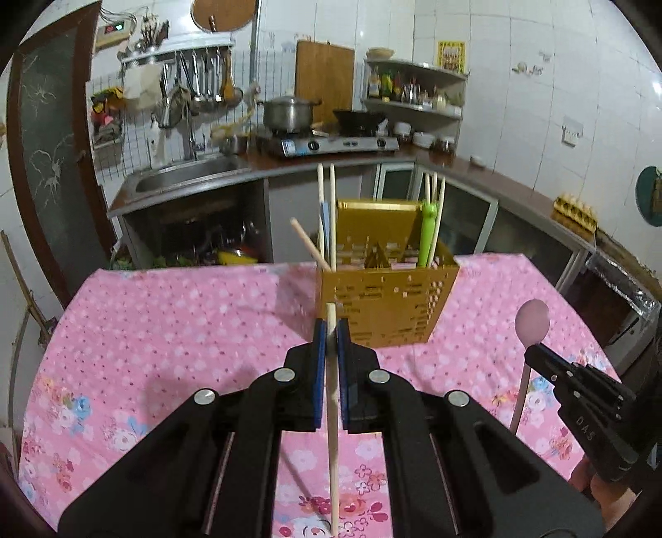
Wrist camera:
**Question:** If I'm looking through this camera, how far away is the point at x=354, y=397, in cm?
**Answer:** 7.2 centimeters

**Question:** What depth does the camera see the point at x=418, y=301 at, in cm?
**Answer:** 27.4 centimeters

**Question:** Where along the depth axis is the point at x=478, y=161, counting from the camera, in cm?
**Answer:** 142.8 centimeters

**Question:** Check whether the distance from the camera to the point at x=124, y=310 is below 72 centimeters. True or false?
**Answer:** True

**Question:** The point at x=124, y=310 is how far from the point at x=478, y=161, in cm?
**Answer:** 191.1 centimeters

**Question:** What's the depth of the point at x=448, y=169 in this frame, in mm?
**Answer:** 1190 millimeters

